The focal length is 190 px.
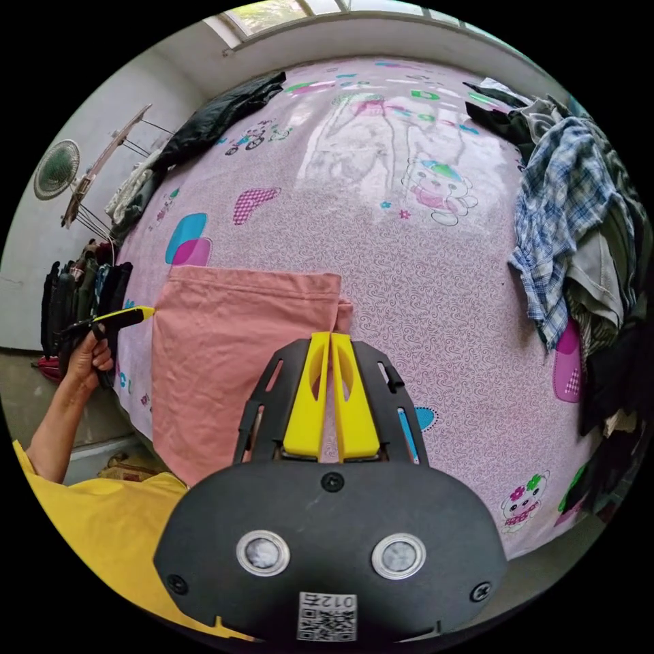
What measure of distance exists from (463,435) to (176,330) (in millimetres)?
456

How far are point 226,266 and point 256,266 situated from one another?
6.5cm

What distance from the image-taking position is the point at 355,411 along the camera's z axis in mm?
71

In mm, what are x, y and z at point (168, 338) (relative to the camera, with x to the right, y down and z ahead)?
(-282, 8, 269)

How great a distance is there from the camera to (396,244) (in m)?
0.216

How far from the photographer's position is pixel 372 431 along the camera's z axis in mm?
64

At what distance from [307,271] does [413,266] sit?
0.134 meters

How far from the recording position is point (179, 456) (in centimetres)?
25.3

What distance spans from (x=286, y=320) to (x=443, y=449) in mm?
256

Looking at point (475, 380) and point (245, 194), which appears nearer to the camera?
point (475, 380)

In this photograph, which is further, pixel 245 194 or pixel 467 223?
pixel 245 194

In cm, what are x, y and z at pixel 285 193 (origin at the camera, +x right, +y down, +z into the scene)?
(-7.1, -23.6, 26.7)

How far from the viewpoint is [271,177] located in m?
0.282

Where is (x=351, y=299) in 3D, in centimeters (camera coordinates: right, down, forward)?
(2.9, -4.1, 22.4)

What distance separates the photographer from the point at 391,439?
2.36 inches

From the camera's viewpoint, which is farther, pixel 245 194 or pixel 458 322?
pixel 245 194

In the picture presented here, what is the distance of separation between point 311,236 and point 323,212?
4.3 centimetres

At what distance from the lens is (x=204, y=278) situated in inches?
10.37

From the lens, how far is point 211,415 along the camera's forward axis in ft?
0.796

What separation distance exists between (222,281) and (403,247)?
258 mm

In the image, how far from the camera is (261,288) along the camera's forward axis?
0.236m
